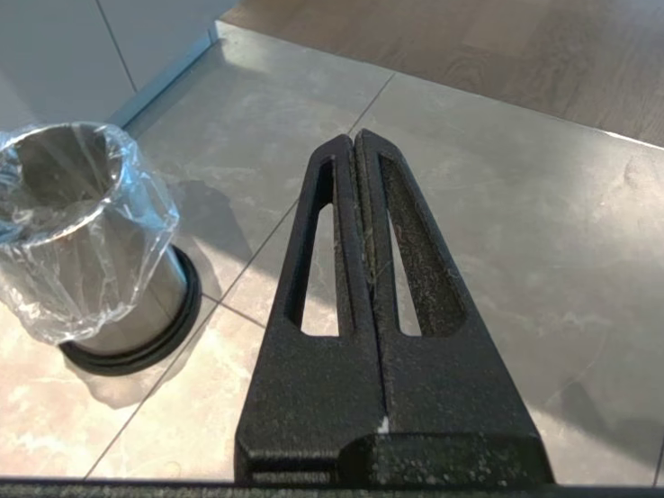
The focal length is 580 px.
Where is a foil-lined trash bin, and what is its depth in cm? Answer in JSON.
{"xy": [63, 237], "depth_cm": 61.0}
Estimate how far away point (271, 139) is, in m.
1.066
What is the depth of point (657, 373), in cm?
71.6
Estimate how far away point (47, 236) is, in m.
0.610
